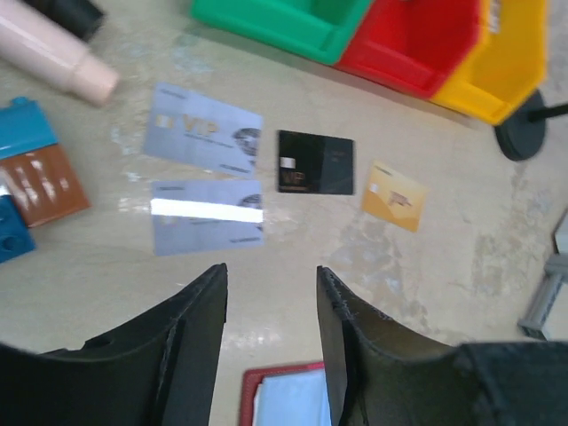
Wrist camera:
[request] how much do we shift the wrist sideways to center the fingers on the blue-brown block at (31, 191)
Reply in plain English.
[reply] Roughly 13.0 centimetres to the left for the blue-brown block at (31, 191).
[request] How much further along its pointing direction must the tool tip go to reach the level of the pink tube at (53, 62)? Tell me briefly.
[reply] 11.3 centimetres from the fingertips.
[request] Going 3.8 centimetres along the direction the fingers point: short of the blue-brown block at (31, 191) still?
[reply] Yes
